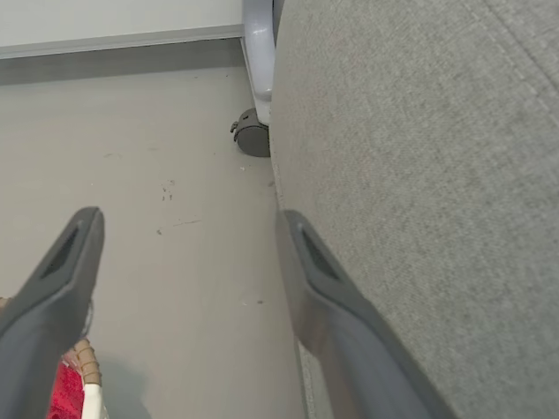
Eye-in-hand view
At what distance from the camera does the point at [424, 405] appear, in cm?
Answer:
7.0 cm
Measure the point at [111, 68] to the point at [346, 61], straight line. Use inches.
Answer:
22.2 in
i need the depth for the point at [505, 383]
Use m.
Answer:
0.121 m
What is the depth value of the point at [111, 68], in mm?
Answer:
661 mm
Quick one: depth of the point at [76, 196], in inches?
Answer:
19.6 in
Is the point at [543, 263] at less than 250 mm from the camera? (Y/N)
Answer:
Y
